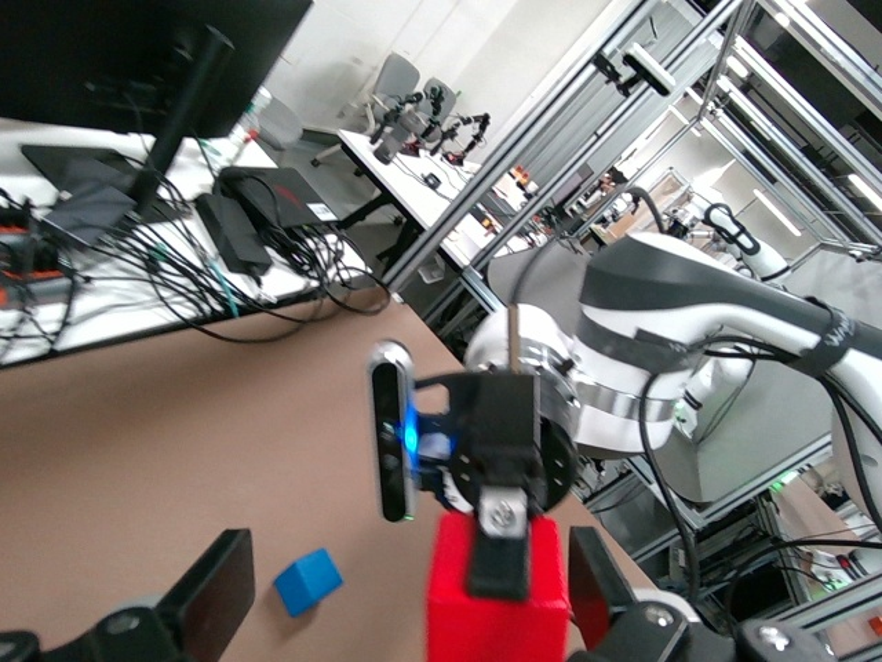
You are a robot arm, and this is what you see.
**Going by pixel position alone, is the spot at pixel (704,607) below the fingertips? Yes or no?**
Yes.

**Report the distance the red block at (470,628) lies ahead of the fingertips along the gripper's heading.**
I'd say 7 cm.

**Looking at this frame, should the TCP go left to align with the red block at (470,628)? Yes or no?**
No.

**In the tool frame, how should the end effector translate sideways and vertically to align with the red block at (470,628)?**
Go 2 cm right and 7 cm down.

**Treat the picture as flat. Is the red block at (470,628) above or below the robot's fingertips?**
The red block at (470,628) appears below the robot's fingertips in the picture.

